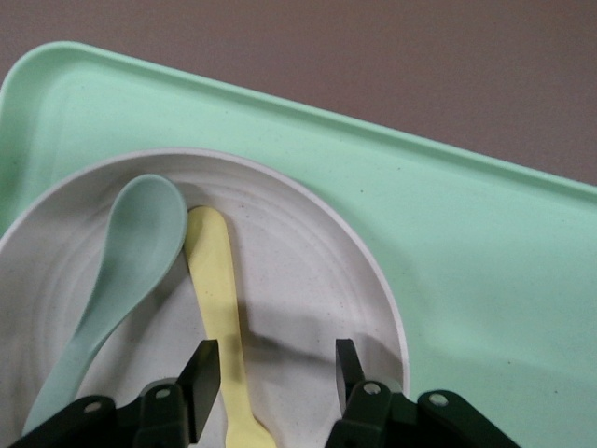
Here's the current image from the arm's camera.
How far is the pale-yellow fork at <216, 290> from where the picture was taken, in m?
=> 0.172
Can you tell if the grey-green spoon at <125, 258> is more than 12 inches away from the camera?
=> no
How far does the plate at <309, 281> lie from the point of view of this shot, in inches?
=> 6.9
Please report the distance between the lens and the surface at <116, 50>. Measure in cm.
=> 18.2
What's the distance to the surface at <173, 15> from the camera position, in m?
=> 0.178
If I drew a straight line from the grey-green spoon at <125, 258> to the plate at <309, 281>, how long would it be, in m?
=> 0.085
